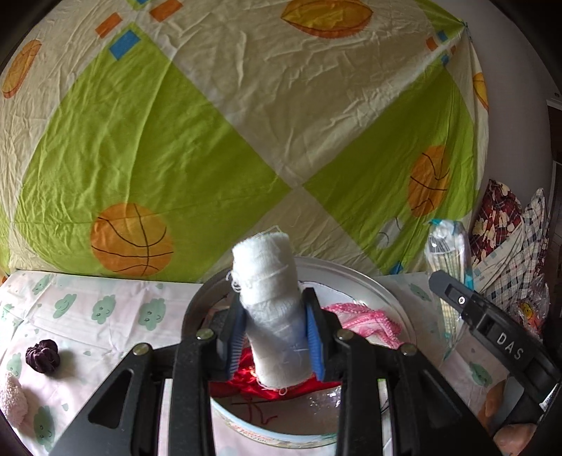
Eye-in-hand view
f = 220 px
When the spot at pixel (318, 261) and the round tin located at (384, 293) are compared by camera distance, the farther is the spot at pixel (318, 261).
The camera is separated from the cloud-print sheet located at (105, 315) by 23.9 cm.
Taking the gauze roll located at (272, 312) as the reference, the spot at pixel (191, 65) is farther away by 8.2 cm.
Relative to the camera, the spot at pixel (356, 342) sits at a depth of 7.3 cm.
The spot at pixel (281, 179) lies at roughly 28.2 cm from the camera.
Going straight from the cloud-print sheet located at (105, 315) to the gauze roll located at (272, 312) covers 30.7 cm.
